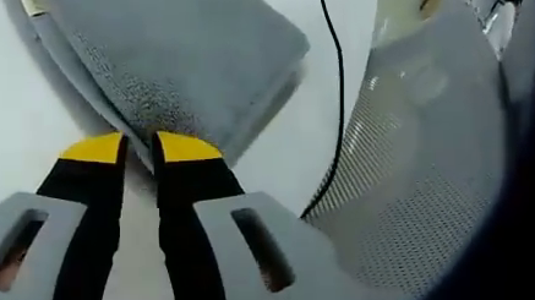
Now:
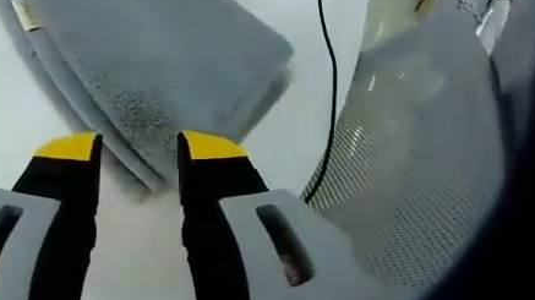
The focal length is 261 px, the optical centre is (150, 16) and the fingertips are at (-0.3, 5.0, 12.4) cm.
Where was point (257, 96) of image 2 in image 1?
[274, 90]
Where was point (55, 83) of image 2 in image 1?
[62, 72]
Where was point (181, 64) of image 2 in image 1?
[196, 54]
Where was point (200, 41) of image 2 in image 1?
[214, 30]
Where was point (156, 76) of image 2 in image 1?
[167, 65]
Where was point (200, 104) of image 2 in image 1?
[216, 98]
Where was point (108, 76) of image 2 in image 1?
[118, 67]
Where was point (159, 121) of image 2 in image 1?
[174, 117]
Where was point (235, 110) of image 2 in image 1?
[252, 105]
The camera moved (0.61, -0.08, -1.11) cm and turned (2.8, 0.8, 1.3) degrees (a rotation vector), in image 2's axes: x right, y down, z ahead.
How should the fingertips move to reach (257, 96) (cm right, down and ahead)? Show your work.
Match in image 1: (274, 90)
Lens distortion: too large to triangulate
Estimated depth ≈ 16.6 cm
Right of the camera ≈ 7.5 cm
Down from the camera ≈ 5.6 cm
Offset = (right, down, depth) − fingertips = (7.5, 5.6, 16.6) − (-0.3, 5.0, 12.4) = (7.8, 0.6, 4.2) cm
Is that point where the fingertips would close? no
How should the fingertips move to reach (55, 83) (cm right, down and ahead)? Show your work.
Match in image 1: (62, 72)
Lens distortion: small
Without the rotation = (62, 72) rotated by (-2.8, -0.8, -1.3) degrees = (58, 88)
Shift in y = 88 − 83 = 5 px, too small to triangulate
Estimated depth ≈ 16.0 cm
Right of the camera ≈ -6.2 cm
Down from the camera ≈ 4.4 cm
Offset = (right, down, depth) − fingertips = (-6.2, 4.4, 16.0) − (-0.3, 5.0, 12.4) = (-5.9, -0.6, 3.6) cm
Is that point where the fingertips would close? no
